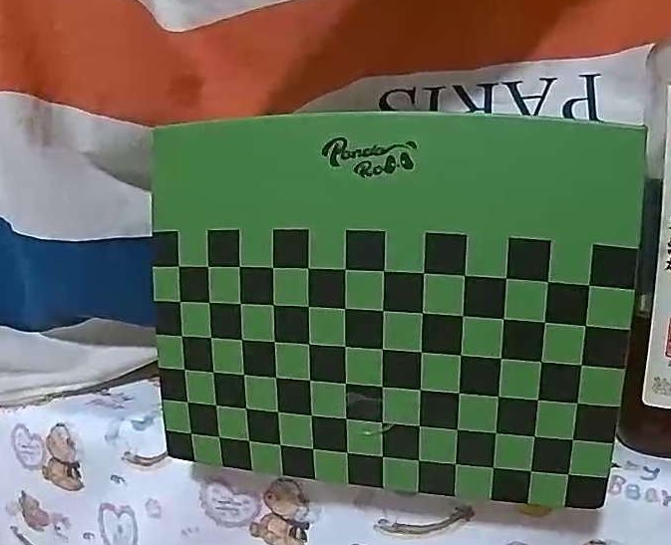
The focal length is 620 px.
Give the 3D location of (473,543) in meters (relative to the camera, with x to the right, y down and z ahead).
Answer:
(0.054, 0.108, 0.224)

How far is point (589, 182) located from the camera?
17.7cm

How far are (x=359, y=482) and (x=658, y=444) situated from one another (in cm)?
13.2

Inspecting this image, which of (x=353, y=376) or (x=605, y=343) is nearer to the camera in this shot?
(x=605, y=343)

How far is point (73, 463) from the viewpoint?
0.289m

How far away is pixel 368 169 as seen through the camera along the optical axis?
7.85 inches

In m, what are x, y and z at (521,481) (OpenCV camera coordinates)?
(0.064, 0.072, 0.196)

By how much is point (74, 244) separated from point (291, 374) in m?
0.162

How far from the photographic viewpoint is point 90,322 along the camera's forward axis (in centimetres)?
33.7

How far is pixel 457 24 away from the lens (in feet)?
0.983

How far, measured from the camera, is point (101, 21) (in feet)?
0.942

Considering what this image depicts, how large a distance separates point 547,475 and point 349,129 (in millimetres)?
136

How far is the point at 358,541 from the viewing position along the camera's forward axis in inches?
9.42

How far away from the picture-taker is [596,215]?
0.178 meters

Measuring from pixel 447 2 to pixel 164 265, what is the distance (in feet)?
0.614

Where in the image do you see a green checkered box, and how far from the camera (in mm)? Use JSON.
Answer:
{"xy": [390, 312], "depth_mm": 203}

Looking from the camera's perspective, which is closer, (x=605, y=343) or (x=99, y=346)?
(x=605, y=343)

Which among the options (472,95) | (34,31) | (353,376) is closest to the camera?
(353,376)
